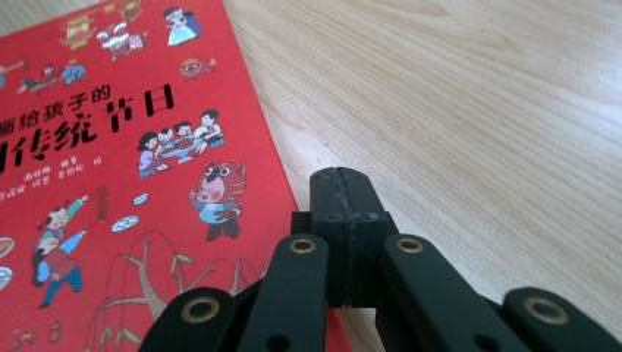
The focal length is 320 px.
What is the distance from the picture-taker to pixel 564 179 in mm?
113

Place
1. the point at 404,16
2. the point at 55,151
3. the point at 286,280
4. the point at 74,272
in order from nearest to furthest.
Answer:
the point at 286,280 < the point at 74,272 < the point at 55,151 < the point at 404,16

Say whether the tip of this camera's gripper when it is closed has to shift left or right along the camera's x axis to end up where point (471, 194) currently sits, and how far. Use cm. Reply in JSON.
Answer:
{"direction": "right", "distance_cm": 5.0}

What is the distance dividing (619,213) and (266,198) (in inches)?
4.67

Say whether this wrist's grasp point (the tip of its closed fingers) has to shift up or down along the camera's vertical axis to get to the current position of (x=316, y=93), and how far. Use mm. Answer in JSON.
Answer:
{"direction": "up", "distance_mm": 44}

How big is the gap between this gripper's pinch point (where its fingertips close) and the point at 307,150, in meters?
0.03

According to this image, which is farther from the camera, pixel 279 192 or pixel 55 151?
pixel 55 151

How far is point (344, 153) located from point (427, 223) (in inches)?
1.65

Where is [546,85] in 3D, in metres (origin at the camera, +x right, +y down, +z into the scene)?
(0.098, -0.037, 0.131)

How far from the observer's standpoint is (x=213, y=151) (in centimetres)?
12.5

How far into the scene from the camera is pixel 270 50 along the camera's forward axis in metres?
0.16

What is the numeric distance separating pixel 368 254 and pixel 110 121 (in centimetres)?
12.8

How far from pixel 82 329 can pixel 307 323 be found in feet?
0.30

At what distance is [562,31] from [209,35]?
164mm

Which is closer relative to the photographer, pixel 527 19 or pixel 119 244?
pixel 119 244

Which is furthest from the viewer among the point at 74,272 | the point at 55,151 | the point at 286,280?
the point at 55,151

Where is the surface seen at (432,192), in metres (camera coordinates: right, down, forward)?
(0.045, 0.006, 0.117)

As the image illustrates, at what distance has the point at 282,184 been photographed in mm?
116

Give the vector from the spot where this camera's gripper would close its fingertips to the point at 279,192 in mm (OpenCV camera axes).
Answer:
(-20, 0, 2)

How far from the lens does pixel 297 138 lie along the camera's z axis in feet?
0.45

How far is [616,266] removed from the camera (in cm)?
9.9

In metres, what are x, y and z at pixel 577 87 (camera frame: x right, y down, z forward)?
(0.108, -0.036, 0.128)

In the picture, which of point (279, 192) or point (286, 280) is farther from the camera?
point (279, 192)

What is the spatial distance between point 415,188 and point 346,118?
4.2 centimetres

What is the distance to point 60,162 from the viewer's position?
0.13m

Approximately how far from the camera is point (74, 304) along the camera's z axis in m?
0.10

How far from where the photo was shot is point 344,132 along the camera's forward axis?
0.440 feet
